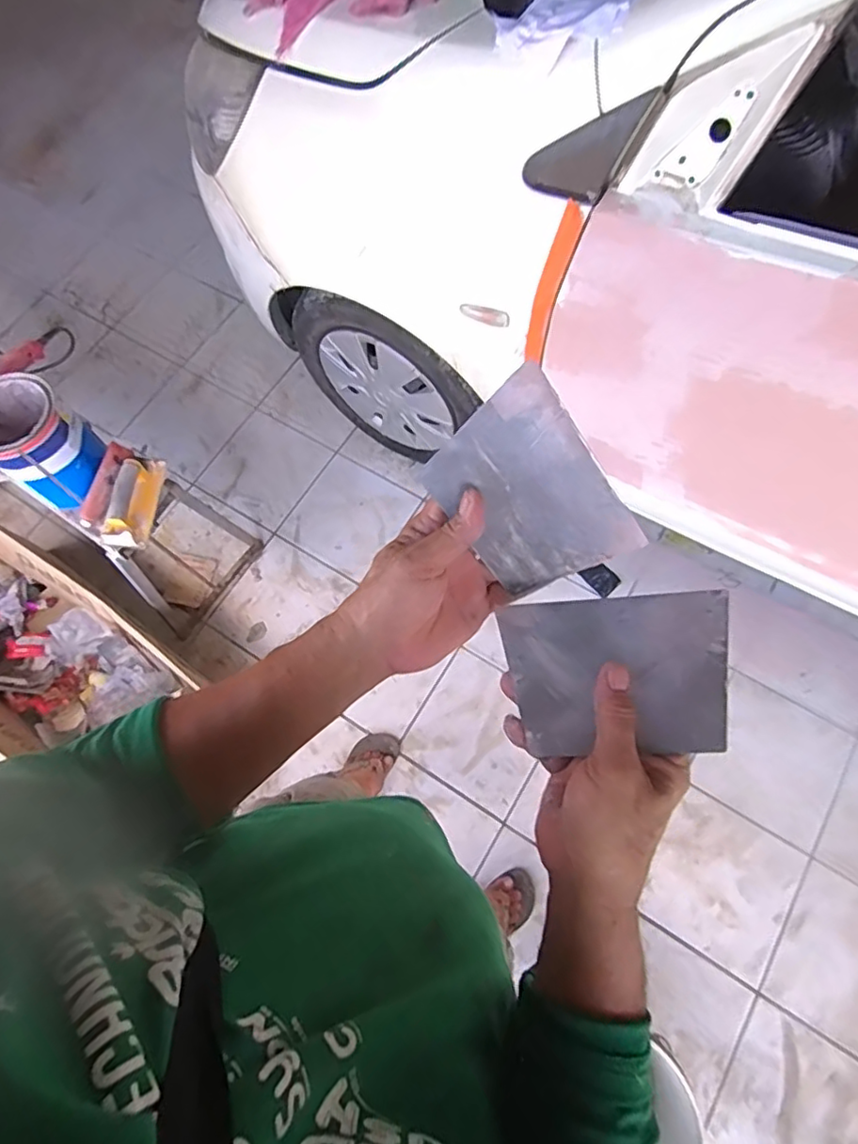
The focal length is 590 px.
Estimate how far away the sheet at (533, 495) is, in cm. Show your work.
Edges: (524, 363), (640, 548)
True size ≈ 14.2 cm
Size in the image = √((640 − 524)² + (548 − 363)²) = 218 px
Depth = focal length × true size / size in the image = 590 × 14.2 / 218 = 38.4 cm
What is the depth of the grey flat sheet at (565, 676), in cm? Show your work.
Edges: (508, 672), (728, 672)
True size ≈ 13.8 cm
Size in the image = 728 − 508 = 220 px
Depth = focal length × true size / size in the image = 590 × 13.8 / 220 = 37.0 cm
